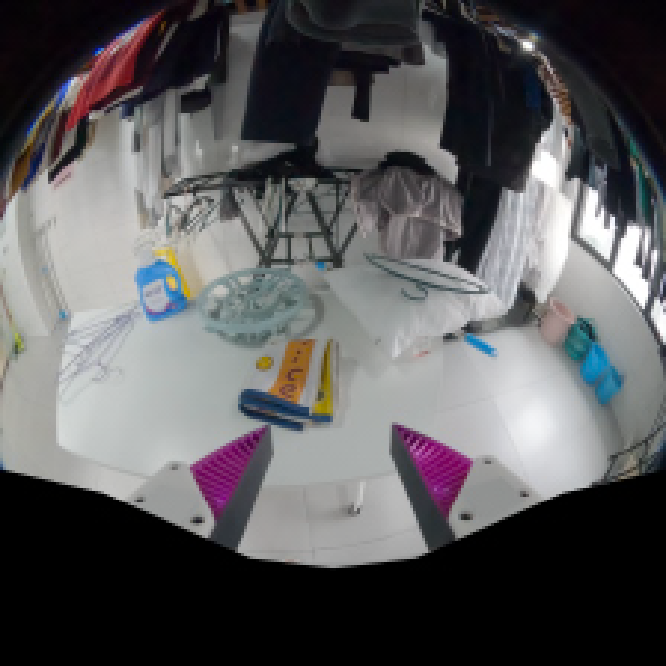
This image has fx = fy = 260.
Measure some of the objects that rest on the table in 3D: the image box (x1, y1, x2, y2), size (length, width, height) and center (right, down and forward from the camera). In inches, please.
1. folded printed cloth: [238, 339, 336, 431], [10.0, 7.2, 1.5], [-3.5, 3.5, 22.0] in

